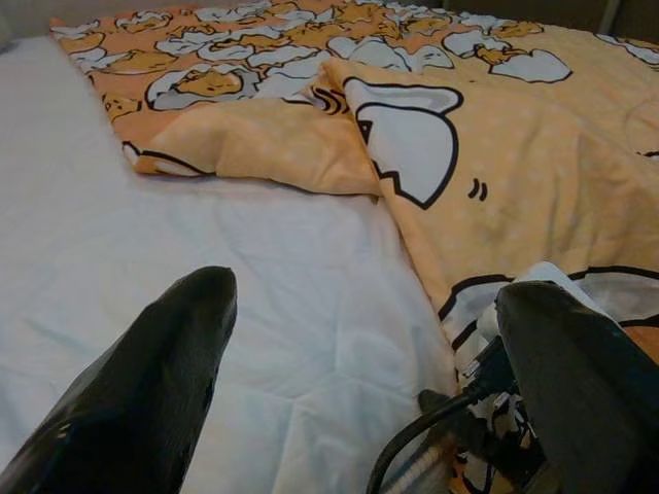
Prompt: how far away is the spot at pixel (x=643, y=66) from the camera in this shot
(in mm) Leave out the unit.
Response: 631

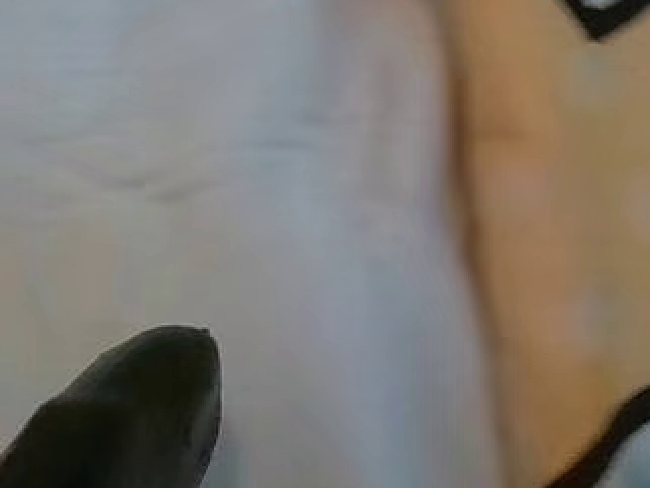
Prompt: how far away is the spot at pixel (x=610, y=333) from the camera in this shot
(in mm) Leave out the unit.
Response: 144

